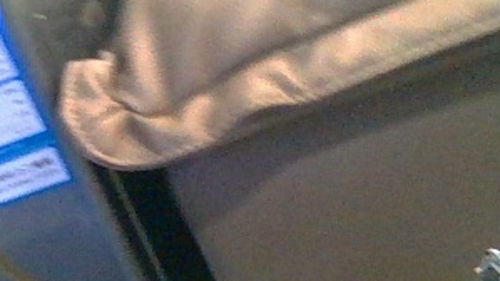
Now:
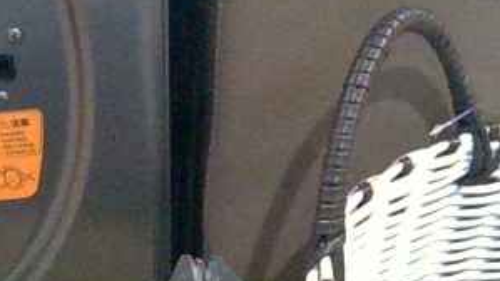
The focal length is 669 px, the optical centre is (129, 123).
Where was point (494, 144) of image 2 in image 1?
out of view
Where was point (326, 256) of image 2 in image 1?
out of view
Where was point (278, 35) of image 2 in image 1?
out of view
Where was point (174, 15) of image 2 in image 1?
out of view
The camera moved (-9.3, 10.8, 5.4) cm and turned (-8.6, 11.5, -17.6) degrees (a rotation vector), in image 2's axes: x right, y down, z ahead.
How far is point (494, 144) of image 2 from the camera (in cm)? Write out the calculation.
Match in image 1: out of view, so can't triangulate
Estimated depth ≈ 33.9 cm
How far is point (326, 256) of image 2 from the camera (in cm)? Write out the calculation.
Match in image 1: out of view, so can't triangulate
Estimated depth ≈ 25.9 cm
